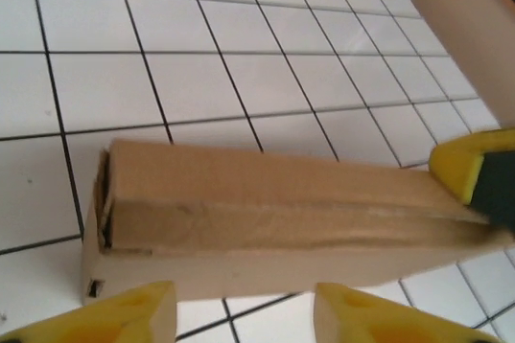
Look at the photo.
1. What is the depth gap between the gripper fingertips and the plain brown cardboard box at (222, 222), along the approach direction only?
I'd say 7 cm.
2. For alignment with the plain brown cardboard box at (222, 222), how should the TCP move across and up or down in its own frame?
Move 1 cm to the left and 3 cm down.
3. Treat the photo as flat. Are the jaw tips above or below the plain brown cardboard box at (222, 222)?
The jaw tips appear below the plain brown cardboard box at (222, 222) in the photo.
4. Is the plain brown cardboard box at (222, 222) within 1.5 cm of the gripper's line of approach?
No
